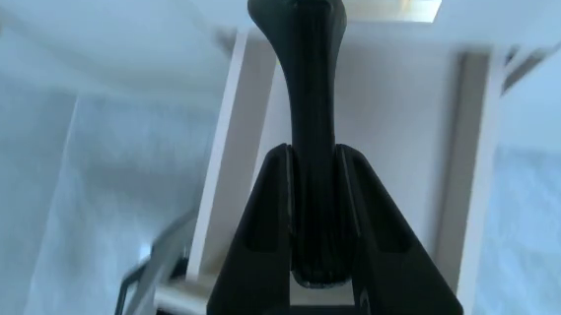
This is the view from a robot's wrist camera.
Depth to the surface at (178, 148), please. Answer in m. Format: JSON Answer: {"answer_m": 1.075}
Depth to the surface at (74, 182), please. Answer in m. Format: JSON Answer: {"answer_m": 1.188}
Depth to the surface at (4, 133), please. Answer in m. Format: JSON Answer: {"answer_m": 0.997}
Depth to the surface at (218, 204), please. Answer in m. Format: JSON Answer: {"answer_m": 0.474}
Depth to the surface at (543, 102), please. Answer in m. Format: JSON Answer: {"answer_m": 0.414}
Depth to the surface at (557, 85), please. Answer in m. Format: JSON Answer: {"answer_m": 0.363}
